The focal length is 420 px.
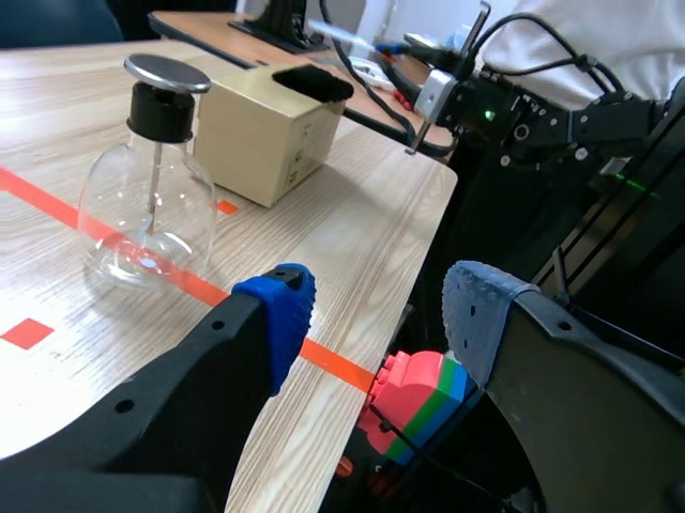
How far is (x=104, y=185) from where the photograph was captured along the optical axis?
10.67 inches

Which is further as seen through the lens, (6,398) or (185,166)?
(185,166)

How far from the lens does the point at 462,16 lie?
2701mm

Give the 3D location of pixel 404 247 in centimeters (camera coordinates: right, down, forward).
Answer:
(6.7, -2.1, 49.1)

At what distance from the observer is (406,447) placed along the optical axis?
308 mm

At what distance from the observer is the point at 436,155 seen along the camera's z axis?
807 mm

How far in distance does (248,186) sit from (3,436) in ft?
0.976

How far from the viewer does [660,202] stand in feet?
0.546

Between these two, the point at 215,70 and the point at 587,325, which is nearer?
the point at 587,325

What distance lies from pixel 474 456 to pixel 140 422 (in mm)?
251

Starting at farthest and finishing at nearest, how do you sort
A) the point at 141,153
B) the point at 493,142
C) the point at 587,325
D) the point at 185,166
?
the point at 493,142 > the point at 185,166 > the point at 141,153 > the point at 587,325

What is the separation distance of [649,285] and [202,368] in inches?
7.21

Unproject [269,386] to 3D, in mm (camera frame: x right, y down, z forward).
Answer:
(-23, 36, 124)

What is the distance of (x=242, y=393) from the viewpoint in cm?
10.6

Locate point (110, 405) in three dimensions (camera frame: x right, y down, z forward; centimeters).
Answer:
(-4.2, 2.5, 7.5)

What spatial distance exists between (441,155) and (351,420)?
638mm

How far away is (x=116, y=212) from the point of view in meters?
0.273

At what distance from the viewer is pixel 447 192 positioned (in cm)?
66.1

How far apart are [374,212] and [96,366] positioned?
0.356 m

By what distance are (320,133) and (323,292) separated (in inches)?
8.60

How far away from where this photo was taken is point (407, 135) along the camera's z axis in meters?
0.795

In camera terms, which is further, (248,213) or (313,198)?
(313,198)

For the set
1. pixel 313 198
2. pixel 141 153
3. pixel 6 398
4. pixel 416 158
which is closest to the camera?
pixel 6 398
